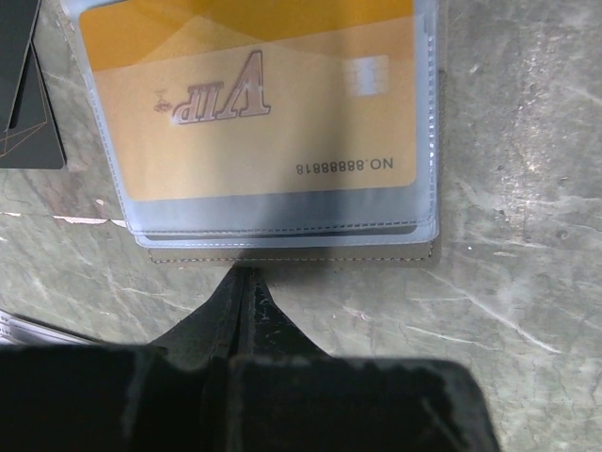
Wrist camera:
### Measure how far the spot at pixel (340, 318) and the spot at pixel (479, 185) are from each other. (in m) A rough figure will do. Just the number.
0.07

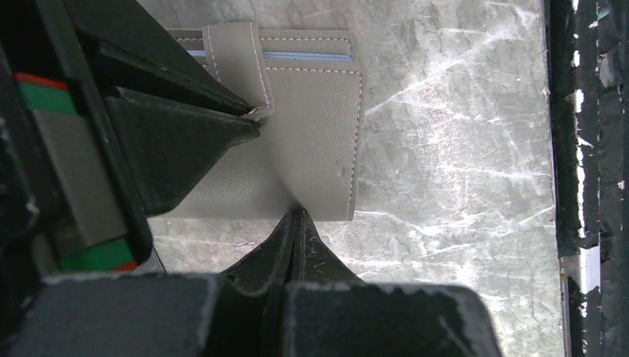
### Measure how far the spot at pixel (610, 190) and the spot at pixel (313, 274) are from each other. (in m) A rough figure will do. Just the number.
0.17

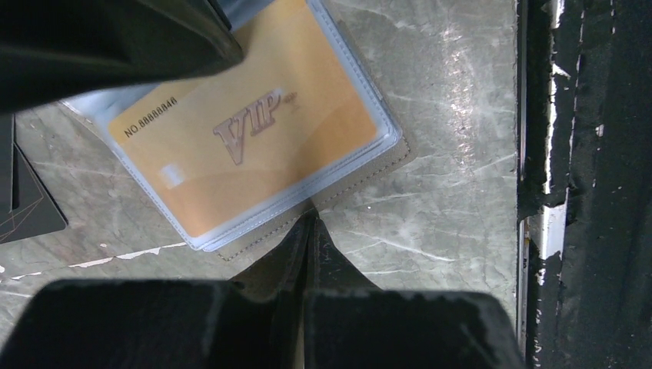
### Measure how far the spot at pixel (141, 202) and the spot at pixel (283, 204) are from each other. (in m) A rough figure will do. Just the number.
0.07

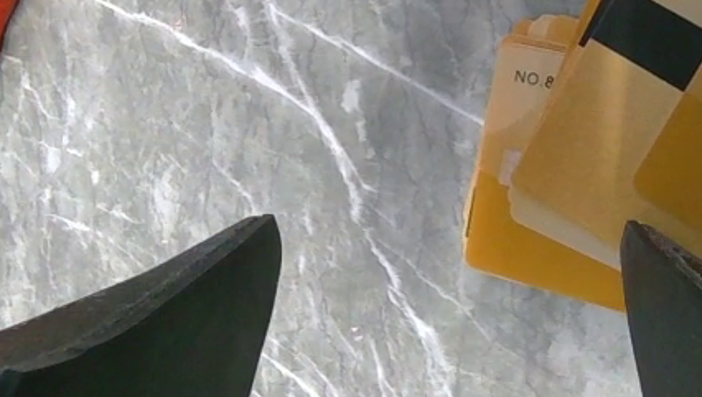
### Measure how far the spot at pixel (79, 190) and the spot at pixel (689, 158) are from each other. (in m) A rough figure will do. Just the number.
0.19

